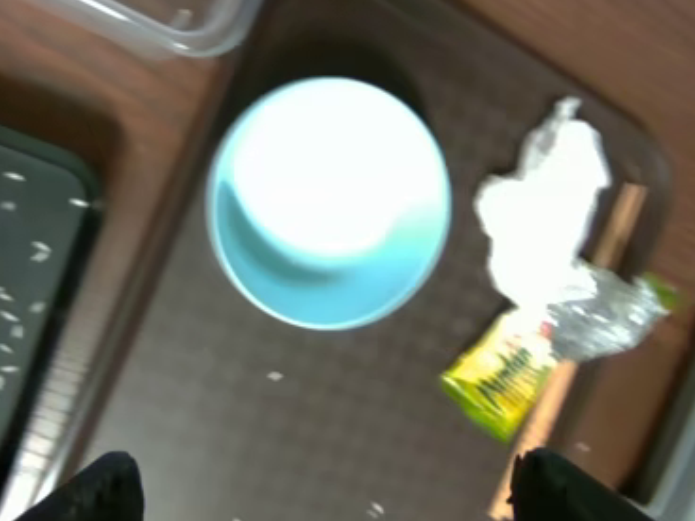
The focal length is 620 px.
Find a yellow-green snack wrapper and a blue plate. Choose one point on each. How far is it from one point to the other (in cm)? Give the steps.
Yellow-green snack wrapper: pixel (495, 380), depth ≈ 38.6 cm
Blue plate: pixel (335, 295), depth ≈ 32.8 cm
Difference across the image ≈ 11.6 cm
Depth difference = 38.6 − 32.8 = 5.8 cm
Total distance = √(difference across the image² + depth difference²) = √(11.6² + 5.8²) = 13.0 cm
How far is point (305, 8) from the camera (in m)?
0.322
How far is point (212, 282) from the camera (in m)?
0.329
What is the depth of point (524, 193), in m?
0.357
